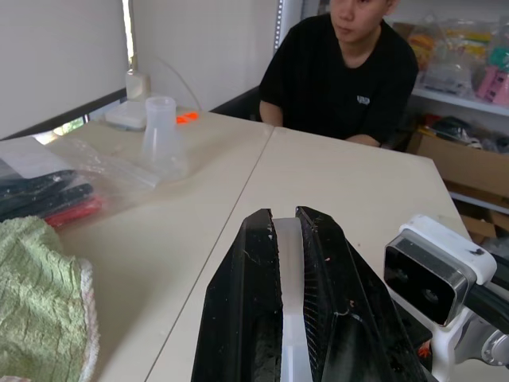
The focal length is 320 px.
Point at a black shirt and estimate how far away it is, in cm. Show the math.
Location: (328, 99)
Endpoints: (272, 61), (411, 90)
Span in pixels = sqrt((411 - 272)^2 + (90 - 61)^2) = 142 px
Real span ≈ 44.1 cm
Depth = focal length * real span / span in pixels = 320 * 44.1 / 142 = 99.4 cm
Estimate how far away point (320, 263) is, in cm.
6.9
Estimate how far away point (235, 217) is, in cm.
48.3
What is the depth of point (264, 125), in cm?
80.4
